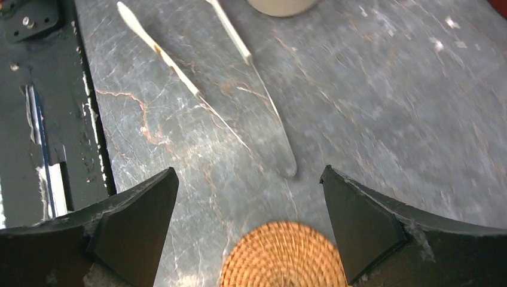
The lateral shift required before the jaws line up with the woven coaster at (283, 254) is 1.1 in right.
